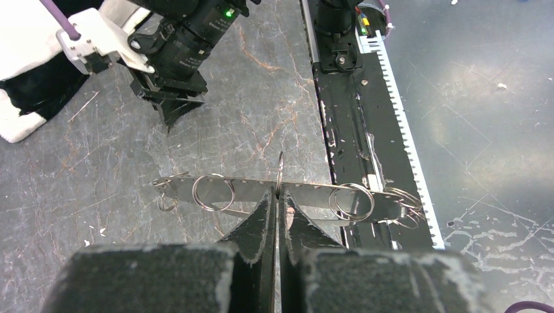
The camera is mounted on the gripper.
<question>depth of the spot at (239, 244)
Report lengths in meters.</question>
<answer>Estimated at 0.078 m.</answer>
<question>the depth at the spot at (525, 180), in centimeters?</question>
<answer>About 39.6 cm.</answer>
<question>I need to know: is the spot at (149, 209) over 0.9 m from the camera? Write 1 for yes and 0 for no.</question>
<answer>0</answer>
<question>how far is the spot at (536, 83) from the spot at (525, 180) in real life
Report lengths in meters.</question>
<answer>About 0.176 m apart.</answer>
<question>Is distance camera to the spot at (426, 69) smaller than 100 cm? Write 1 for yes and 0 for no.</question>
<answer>1</answer>
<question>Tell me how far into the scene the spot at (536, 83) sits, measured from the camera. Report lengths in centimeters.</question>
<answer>45.3 cm, roughly.</answer>
